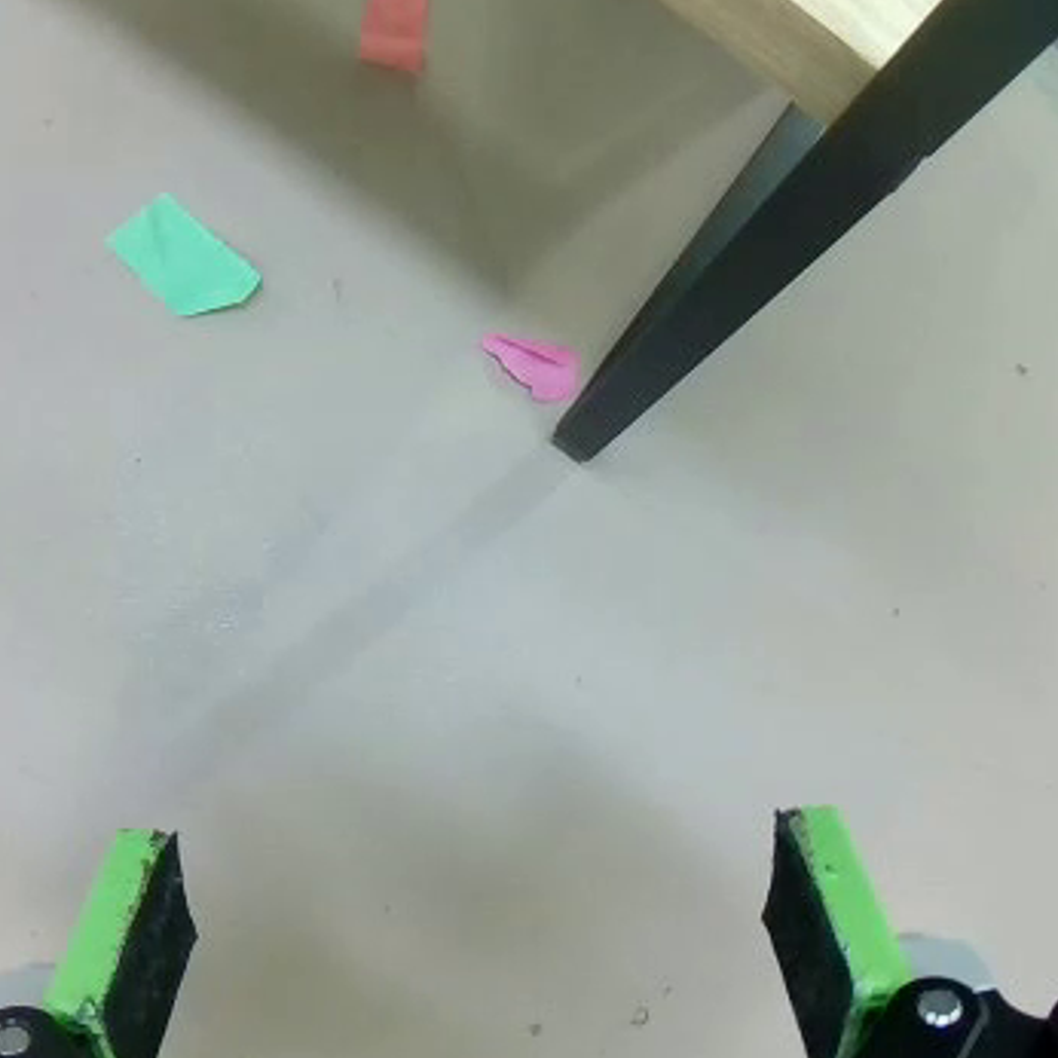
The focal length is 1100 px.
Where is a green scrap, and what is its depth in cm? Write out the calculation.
Pixel: (181, 258)
Opposite edges: (152, 295), (214, 233)
Span in pixels = √((214 − 152)² + (295 − 233)²) = 88 px
True span ≈ 2.2 cm
Distance from the camera = focal length × true span ÷ span in pixels = 1100 × 2.2 ÷ 88 = 27.5 cm
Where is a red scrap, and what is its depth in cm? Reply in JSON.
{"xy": [395, 1], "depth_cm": 28.7}
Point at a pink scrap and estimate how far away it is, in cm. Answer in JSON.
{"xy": [530, 365], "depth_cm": 27.1}
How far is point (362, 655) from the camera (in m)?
0.258
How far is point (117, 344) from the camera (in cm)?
26.3
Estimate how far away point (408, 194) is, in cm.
27.6
